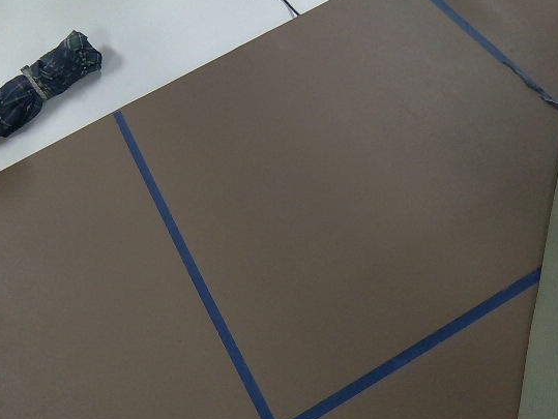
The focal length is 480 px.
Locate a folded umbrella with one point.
x=33, y=89
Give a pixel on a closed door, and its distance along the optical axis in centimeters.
not in this picture
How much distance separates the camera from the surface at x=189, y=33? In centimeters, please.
74.7 centimeters
